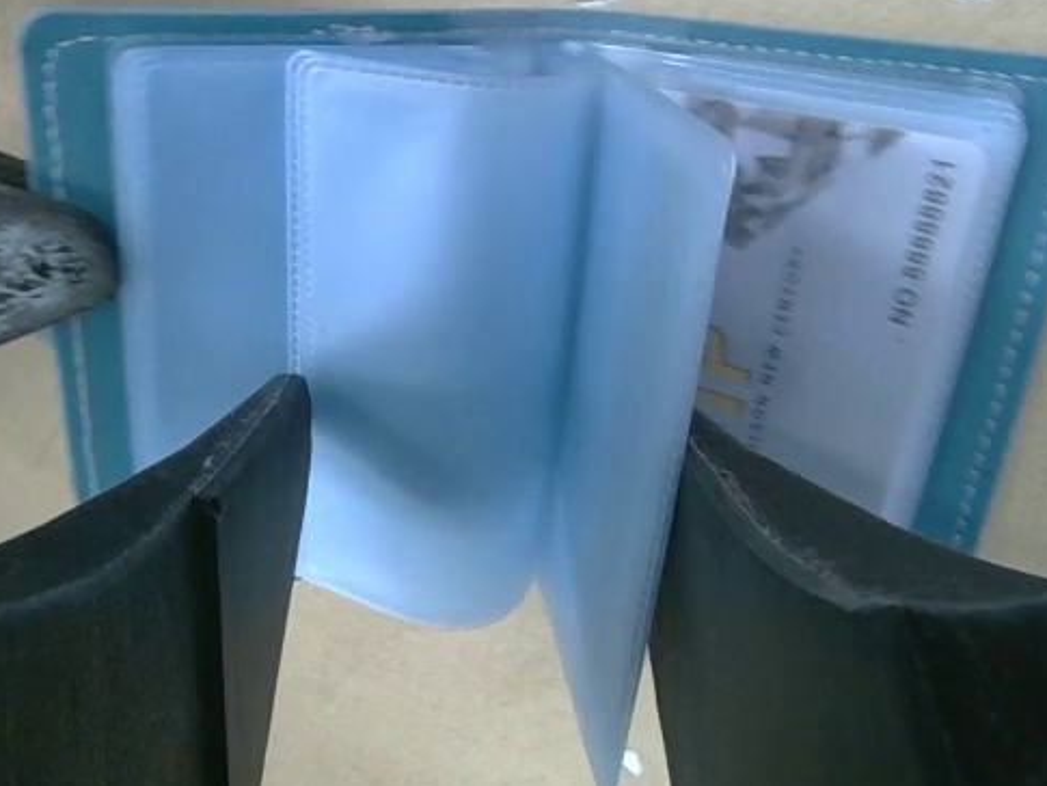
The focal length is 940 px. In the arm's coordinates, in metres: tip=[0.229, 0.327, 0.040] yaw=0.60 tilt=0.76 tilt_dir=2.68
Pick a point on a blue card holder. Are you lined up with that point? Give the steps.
Blue card holder: pixel (406, 195)
Where the gripper would land if lowered vertically: (463, 392)
Gap right in the image ≈ 0.002 m
Gap up in the image ≈ 0.034 m
Image right, in the arm's axes = (cos(yaw), sin(yaw)) = (cos(0.60), sin(0.60)) = (0.825, 0.565)
Image up, in the arm's axes = (-sin(yaw), cos(yaw)) = (-0.565, 0.825)
Move = gap right * image right + gap up * image up = 0.002 * (0.825, 0.565) + 0.034 * (-0.565, 0.825) = (-0.018, 0.029) m
Target = tip + move = (0.229, 0.327) + (-0.018, 0.029) = (0.211, 0.356) m
Distance to move = sqrt((-0.018)^2 + 0.029^2) = 0.034 m
Lined up (within 0.02 m)? 0.034 >= 0.02, so no
